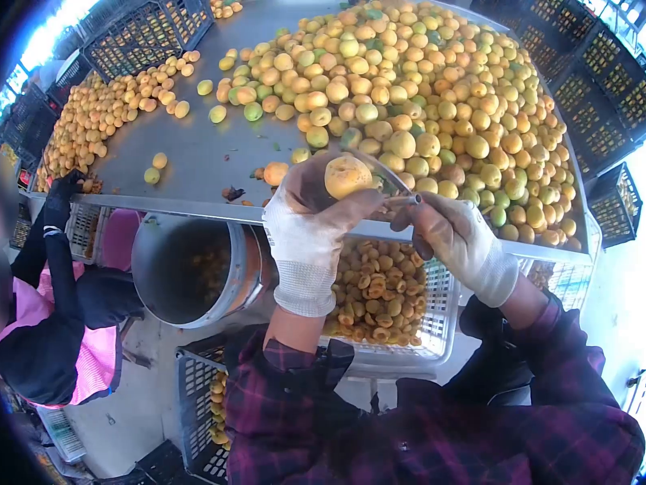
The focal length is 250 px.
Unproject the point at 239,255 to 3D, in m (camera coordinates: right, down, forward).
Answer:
(-0.172, 0.026, 0.485)

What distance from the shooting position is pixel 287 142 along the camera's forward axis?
480 millimetres

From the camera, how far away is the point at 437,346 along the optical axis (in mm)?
542

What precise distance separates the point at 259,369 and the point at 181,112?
0.609 metres

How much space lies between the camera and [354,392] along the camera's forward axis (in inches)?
28.71

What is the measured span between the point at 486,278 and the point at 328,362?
0.614 ft

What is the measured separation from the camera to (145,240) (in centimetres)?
56.6

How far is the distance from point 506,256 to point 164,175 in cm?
66.2

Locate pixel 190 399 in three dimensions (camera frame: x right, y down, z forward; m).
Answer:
(-0.403, 0.458, 0.544)

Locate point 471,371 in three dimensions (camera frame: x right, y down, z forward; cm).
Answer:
(26.4, 24.0, 34.8)

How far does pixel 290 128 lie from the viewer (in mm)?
491

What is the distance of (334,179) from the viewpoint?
21.8cm

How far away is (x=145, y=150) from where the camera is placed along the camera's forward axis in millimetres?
535

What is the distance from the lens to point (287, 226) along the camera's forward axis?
215 millimetres

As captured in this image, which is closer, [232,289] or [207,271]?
[232,289]

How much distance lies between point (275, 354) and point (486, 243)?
22.8 cm

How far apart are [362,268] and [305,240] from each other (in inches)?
21.62

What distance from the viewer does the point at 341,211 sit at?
0.209m

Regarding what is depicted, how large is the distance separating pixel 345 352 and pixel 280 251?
0.138 metres
